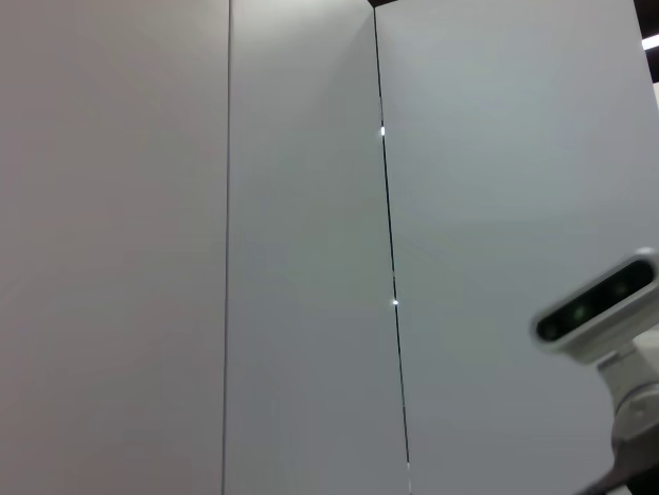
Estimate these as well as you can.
**Question:** Tell me the distance from the viewpoint to pixel (520, 36). A rough figure will do.
**Answer:** 40 inches

**Question:** Pixel (219, 254) and pixel (262, 36): which one is nearer to the camera?
**Answer:** pixel (219, 254)

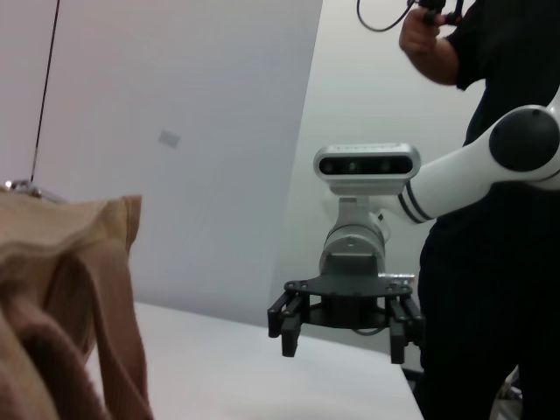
**Question:** Tell me the distance from the viewpoint to pixel (492, 311). A rough figure will do.
**Answer:** 37 inches

**Question:** Pixel (456, 115) and pixel (201, 150): which one is nearer to the camera?
**Answer:** pixel (201, 150)

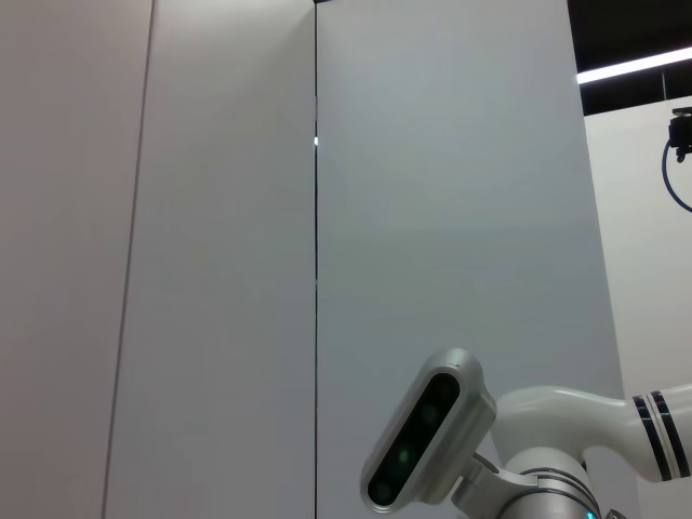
**Question:** Tell me the distance from the viewpoint to pixel (659, 187). A rough figure will do.
**Answer:** 77 inches

**Question:** Pixel (252, 283) and pixel (666, 327): which one is nearer to the camera?
**Answer:** pixel (252, 283)

